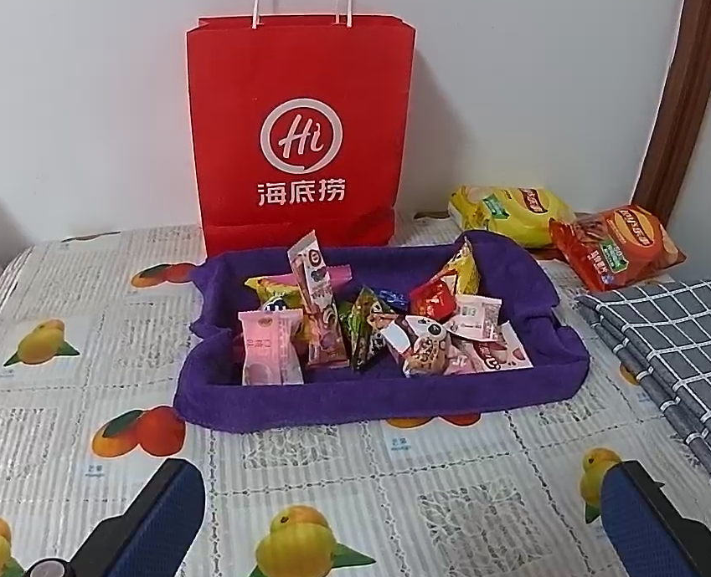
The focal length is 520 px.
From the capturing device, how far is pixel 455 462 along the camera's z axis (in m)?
0.371

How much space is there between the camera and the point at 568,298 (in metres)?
0.560

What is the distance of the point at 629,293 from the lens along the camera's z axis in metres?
0.526

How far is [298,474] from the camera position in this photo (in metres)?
0.358

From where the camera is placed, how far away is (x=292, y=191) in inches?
21.53

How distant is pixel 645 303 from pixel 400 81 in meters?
0.359

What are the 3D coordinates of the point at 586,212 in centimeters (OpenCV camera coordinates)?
(38.2, -13.1, 79.3)

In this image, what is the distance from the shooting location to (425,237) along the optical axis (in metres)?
0.665

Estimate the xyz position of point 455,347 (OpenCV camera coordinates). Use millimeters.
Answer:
(82, 49, 418)

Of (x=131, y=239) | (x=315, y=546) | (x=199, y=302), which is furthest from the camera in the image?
(x=131, y=239)

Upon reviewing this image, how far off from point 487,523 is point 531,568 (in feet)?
0.151

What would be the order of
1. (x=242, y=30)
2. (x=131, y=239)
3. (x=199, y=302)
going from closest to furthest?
(x=242, y=30) < (x=199, y=302) < (x=131, y=239)

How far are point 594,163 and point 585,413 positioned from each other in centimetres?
48.0

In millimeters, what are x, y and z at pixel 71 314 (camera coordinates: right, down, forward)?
(-309, 23, 498)

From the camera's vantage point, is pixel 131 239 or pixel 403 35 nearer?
pixel 403 35

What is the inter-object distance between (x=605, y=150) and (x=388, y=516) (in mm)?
660

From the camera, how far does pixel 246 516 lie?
32.6cm

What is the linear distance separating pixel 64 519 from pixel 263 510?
0.152 m

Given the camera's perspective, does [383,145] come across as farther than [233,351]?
Yes

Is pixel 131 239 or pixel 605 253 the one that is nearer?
pixel 605 253

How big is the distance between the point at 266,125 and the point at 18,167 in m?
0.356

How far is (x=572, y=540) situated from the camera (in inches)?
12.00

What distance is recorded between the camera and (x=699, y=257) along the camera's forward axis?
693mm
